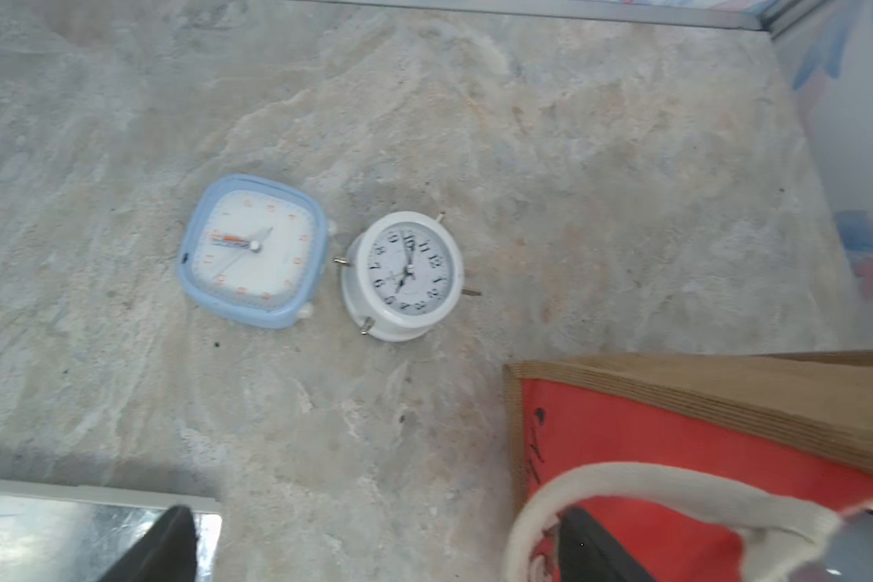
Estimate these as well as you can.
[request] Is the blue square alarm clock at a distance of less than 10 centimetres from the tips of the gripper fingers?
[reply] nope
